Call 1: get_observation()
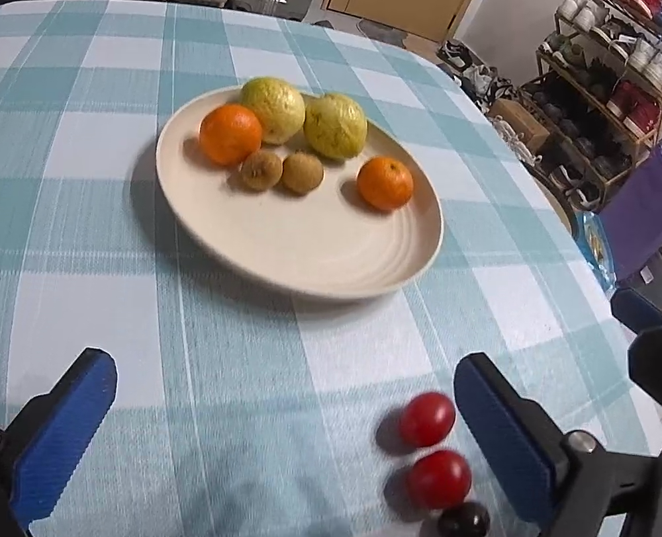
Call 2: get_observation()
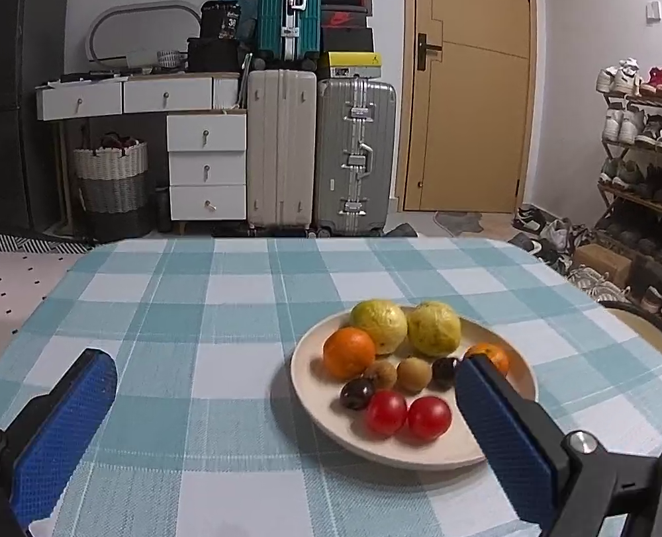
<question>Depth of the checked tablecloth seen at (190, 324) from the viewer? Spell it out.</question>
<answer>thirty-nine centimetres</answer>
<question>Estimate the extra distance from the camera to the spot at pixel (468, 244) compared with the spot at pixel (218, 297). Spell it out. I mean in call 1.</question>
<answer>eleven centimetres</answer>
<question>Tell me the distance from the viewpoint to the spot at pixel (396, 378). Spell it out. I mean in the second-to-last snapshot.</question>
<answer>twenty-two centimetres</answer>
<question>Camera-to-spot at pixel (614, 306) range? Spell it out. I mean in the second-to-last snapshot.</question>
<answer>nineteen centimetres</answer>
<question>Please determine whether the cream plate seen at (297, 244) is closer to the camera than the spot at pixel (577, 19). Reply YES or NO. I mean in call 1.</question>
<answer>YES</answer>
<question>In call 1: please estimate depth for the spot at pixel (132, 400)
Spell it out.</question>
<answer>sixteen centimetres</answer>
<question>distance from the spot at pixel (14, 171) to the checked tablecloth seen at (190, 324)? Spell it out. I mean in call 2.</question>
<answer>one hundred seventy-three centimetres</answer>
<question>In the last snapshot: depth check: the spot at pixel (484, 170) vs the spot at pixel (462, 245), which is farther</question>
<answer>the spot at pixel (484, 170)</answer>
